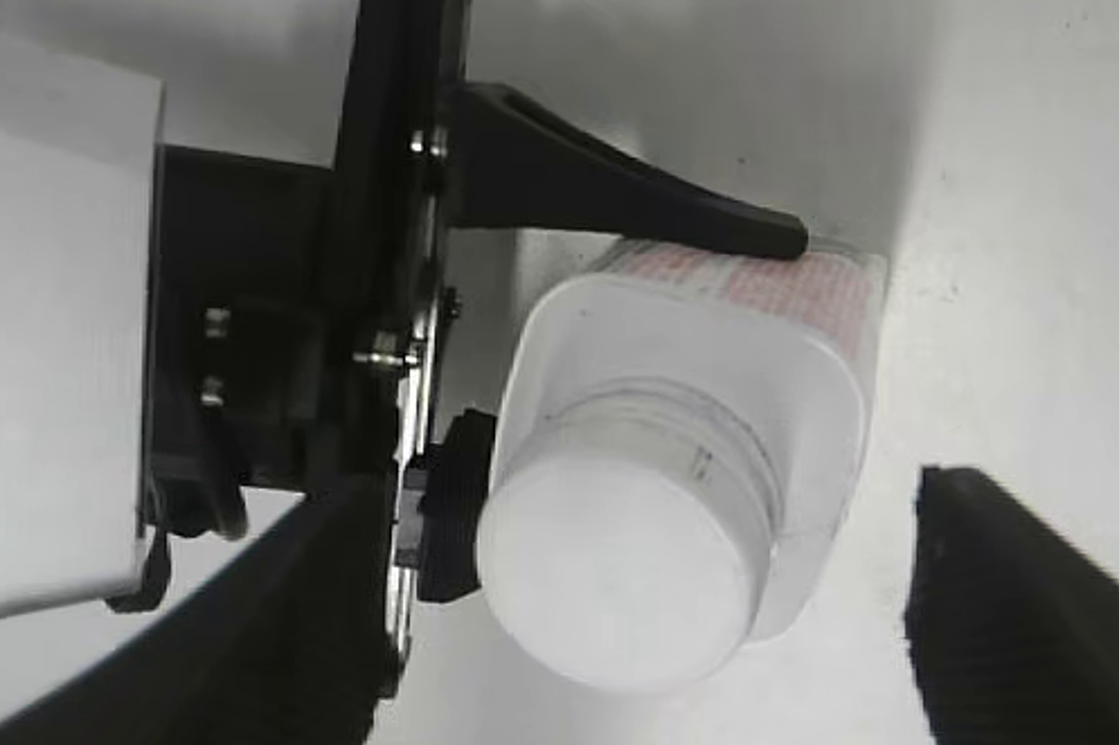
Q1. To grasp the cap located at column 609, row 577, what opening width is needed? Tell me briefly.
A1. 3.8 cm wide.

